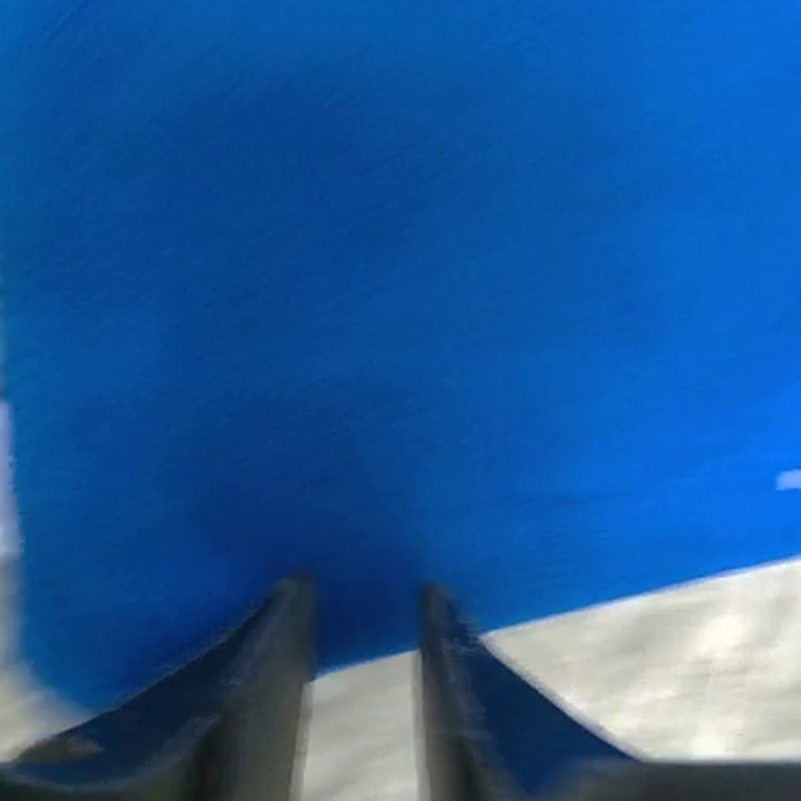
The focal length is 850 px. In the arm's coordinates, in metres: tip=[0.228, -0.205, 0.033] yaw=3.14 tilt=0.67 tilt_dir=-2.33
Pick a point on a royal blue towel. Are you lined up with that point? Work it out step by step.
Royal blue towel: pixel (532, 289)
Going straight down, the gripper lands at: (311, 542)
Offset right in the image ≈ 0.045 m
Offset up in the image ≈ 0.046 m
Image right, in the arm's axes = (cos(yaw), sin(yaw)) = (cos(3.14), sin(3.14)) = (-1.000, 0.002)
Image up, in the arm's axes = (-sin(yaw), cos(yaw)) = (-0.002, -1.000)
Move = offset right × image right + offset up × image up = 0.045 × (-1.000, 0.002) + 0.046 × (-0.002, -1.000) = (-0.045, -0.046) m
Goal = tip + move = (0.228, -0.205) + (-0.045, -0.046) = (0.183, -0.251) m
Length of the move = √((-0.045)² + (-0.046)²) = 0.064 m
Lined up (within 0.02 m)? 0.064 ≥ 0.02, so no
